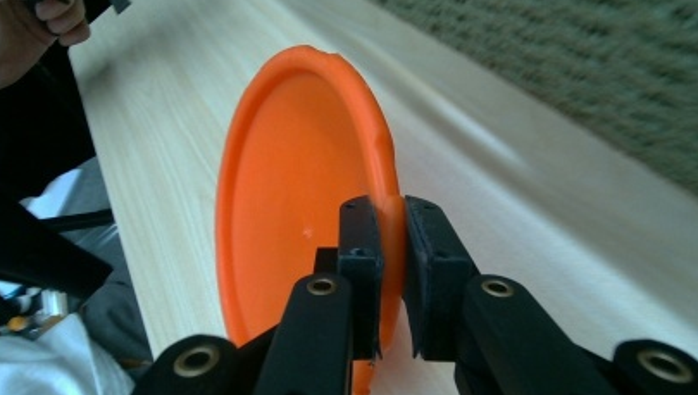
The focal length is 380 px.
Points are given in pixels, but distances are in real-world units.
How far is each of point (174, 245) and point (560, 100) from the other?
239 mm

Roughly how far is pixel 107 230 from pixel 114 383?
1.415 meters

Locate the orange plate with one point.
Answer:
(295, 199)

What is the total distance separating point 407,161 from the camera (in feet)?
0.668

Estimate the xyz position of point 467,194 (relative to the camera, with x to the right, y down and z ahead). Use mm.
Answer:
(58, -2, 183)

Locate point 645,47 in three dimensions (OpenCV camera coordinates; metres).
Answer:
(0.097, -0.049, 0.122)

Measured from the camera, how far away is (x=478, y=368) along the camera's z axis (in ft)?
0.216

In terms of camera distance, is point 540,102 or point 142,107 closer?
point 540,102

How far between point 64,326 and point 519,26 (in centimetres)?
44.1

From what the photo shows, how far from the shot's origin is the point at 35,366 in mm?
303

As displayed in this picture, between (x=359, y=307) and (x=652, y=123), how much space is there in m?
0.138

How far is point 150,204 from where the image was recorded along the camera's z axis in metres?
0.275

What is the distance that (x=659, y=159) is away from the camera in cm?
14.8

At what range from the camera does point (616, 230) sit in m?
0.152

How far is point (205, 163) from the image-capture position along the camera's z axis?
269 millimetres

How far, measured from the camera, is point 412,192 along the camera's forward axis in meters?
0.195

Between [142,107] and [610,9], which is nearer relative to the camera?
[610,9]

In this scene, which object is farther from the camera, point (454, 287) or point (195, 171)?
point (195, 171)
